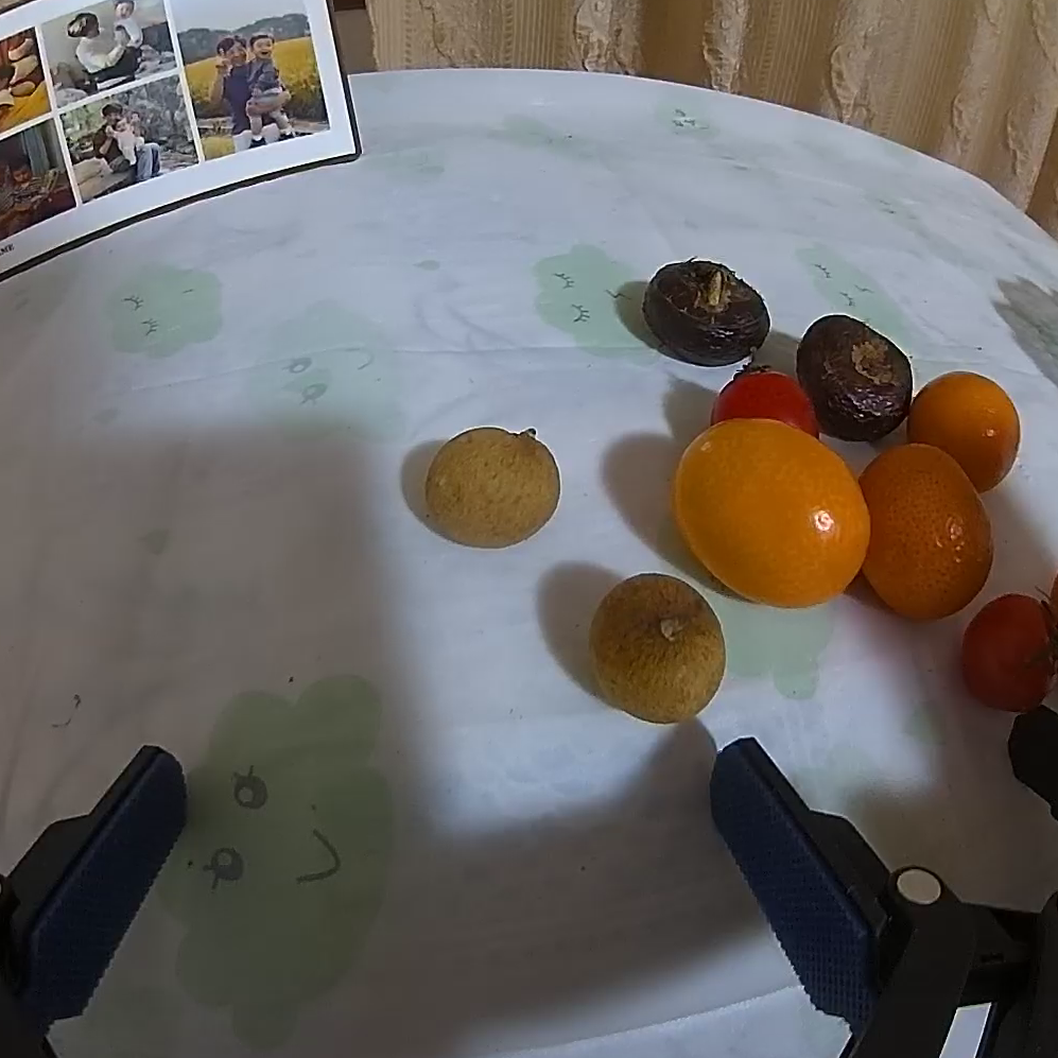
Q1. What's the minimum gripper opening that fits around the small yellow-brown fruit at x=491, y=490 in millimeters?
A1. Edge to edge, the small yellow-brown fruit at x=491, y=490 spans 28 mm.

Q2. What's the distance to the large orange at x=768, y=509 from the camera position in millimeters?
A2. The scene depth at the large orange at x=768, y=509 is 114 mm.

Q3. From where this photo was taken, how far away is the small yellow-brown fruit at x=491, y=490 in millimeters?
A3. The small yellow-brown fruit at x=491, y=490 is at a depth of 130 mm.

